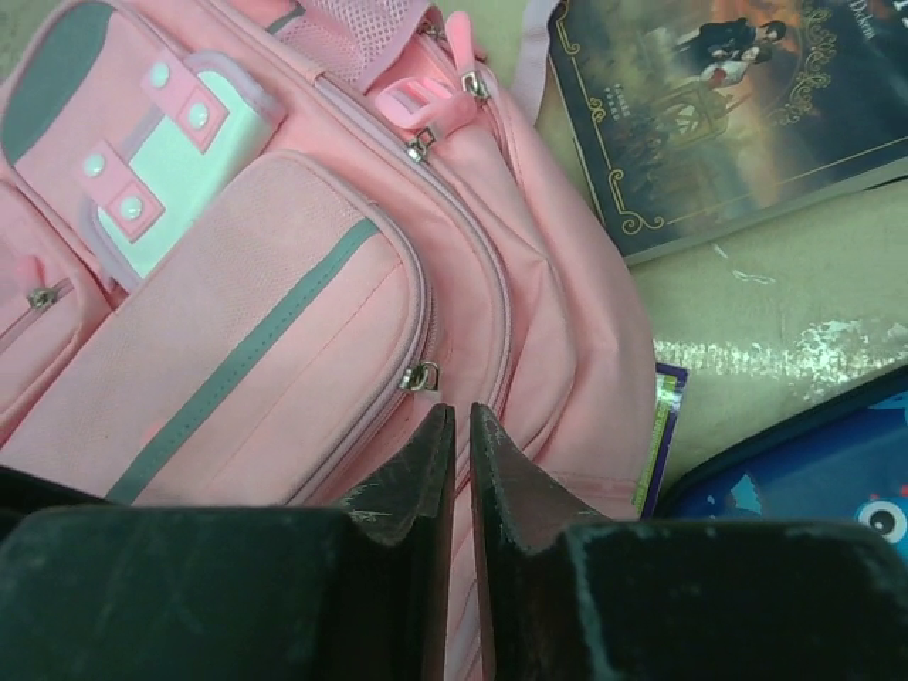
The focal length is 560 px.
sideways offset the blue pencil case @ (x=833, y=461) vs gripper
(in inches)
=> Right 5.2 inches.
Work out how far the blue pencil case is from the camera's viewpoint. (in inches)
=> Approximately 7.7 inches.
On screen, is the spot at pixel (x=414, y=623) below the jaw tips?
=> Yes.
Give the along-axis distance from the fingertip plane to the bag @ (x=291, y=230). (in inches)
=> Approximately 3.9 inches.
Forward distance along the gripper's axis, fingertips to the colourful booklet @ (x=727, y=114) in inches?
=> Approximately 5.8 inches.
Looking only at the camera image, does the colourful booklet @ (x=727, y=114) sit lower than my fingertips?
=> No.
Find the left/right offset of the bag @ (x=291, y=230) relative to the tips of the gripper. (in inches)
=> Left 2.7 inches.
